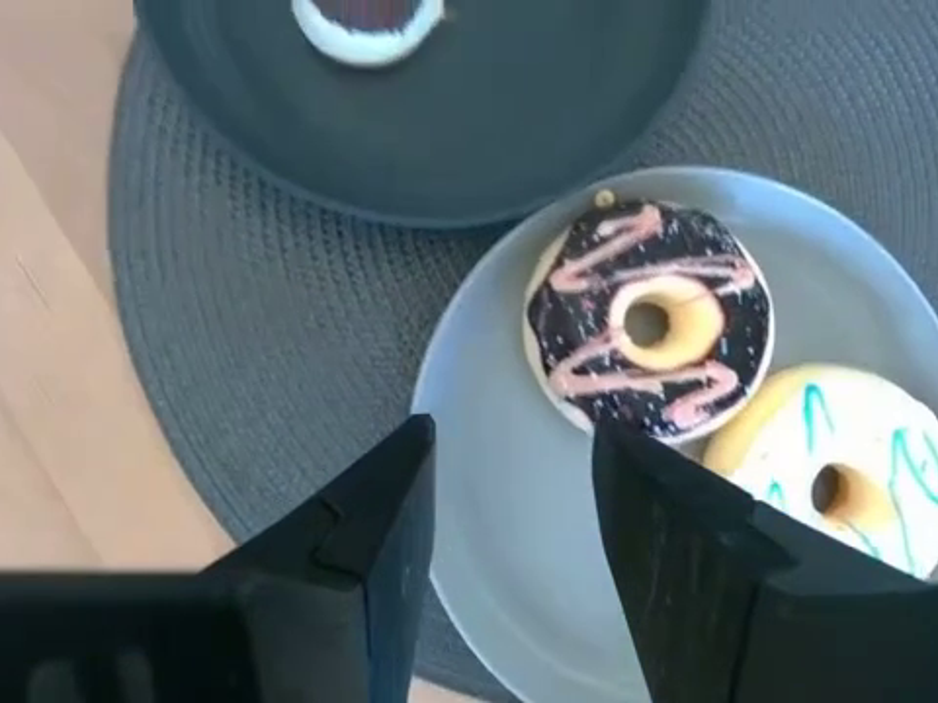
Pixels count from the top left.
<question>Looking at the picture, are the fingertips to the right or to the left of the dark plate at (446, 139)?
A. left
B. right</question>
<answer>B. right</answer>
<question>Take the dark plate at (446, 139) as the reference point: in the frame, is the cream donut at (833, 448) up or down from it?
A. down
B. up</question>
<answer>A. down</answer>
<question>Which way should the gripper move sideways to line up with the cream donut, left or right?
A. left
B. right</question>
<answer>B. right</answer>
